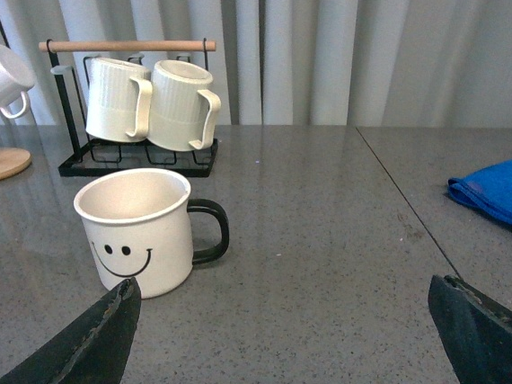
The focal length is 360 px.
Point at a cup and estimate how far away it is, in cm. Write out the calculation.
Location: (137, 230)
Edges: (92, 250), (216, 204)
Apparent size = √((216 − 92)² + (250 − 204)²) = 132 px
True size ≈ 10.6 cm
Distance = focal length × true size ÷ apparent size = 360 × 10.6 ÷ 132 = 28.9 cm
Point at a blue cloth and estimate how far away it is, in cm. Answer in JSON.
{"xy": [496, 194], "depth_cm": 41.7}
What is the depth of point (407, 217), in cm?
41.4
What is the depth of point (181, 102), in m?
0.431
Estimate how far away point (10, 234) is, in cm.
39.2
